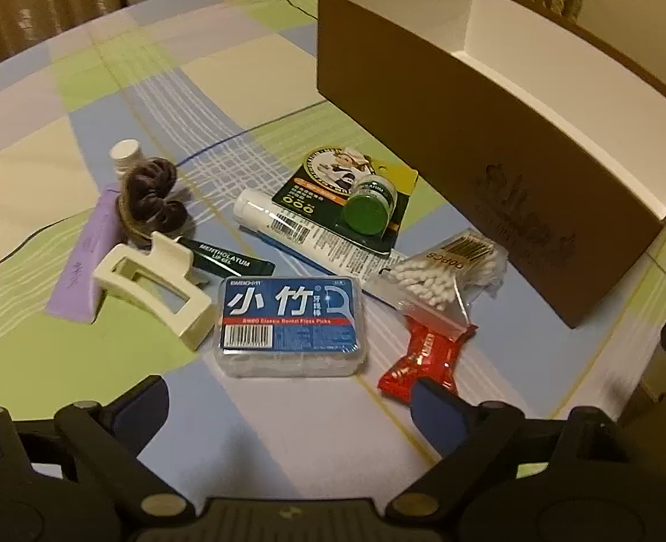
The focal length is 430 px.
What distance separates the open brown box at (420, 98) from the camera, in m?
About 0.311 m.
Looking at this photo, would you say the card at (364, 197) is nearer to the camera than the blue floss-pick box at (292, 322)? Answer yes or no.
No.
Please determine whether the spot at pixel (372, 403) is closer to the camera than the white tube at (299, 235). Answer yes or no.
Yes.
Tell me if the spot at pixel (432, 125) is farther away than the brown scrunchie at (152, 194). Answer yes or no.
Yes.
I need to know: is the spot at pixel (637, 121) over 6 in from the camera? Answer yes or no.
Yes.
